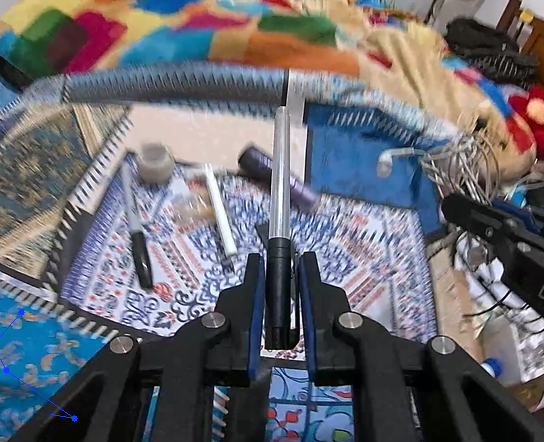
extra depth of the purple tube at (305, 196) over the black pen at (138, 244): 47 mm
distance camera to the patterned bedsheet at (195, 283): 220 mm
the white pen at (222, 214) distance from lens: 234 mm
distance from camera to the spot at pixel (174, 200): 257 mm
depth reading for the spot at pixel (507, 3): 838 mm
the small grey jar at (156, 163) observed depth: 248 mm
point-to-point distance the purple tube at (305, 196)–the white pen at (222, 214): 78 mm
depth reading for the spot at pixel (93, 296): 196 mm
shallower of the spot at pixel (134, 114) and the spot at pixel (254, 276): the spot at pixel (254, 276)
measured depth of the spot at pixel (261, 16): 425 mm
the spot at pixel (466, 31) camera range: 862 mm
